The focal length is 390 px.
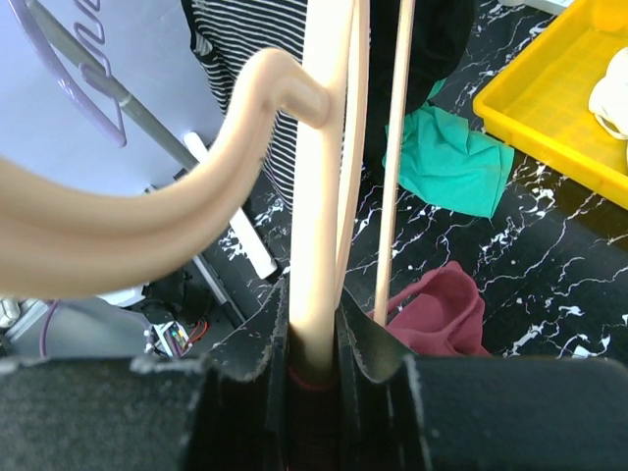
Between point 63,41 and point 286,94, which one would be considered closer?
point 286,94

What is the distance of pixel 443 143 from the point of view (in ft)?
1.77

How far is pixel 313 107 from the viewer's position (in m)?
0.09

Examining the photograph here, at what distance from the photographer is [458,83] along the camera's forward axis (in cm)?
60.4

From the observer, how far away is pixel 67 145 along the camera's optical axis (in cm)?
63.9

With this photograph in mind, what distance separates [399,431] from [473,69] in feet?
2.24

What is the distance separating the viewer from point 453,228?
0.52m

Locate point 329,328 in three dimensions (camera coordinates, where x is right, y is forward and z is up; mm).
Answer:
(3, 100, -23)

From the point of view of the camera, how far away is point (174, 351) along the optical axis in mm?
600

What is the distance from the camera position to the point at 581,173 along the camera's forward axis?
0.45 meters

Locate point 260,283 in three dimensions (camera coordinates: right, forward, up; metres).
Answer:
(-0.089, 0.595, -0.067)

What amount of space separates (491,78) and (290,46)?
337mm

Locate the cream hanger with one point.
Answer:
[319, 177]

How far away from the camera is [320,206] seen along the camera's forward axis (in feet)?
0.31

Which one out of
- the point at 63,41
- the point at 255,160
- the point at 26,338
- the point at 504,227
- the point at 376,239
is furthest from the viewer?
the point at 26,338

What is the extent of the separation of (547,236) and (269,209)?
40.7 centimetres

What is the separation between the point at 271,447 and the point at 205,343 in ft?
1.81

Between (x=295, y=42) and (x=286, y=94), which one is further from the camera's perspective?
(x=295, y=42)
